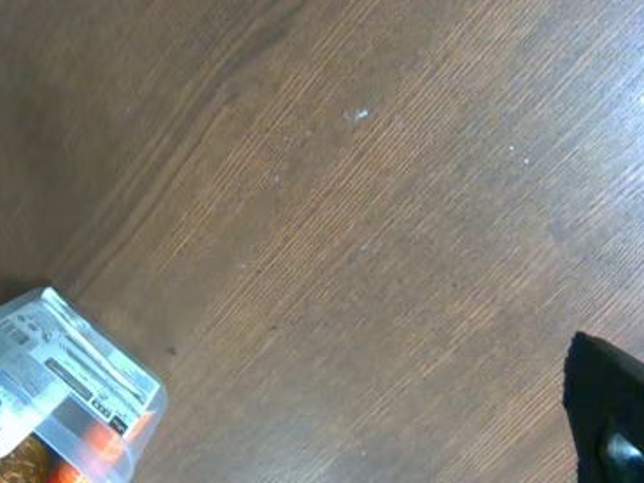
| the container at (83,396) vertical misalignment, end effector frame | 6.5 inches down. |
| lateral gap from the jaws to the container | 3.5 inches left. |
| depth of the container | 11.8 inches. |
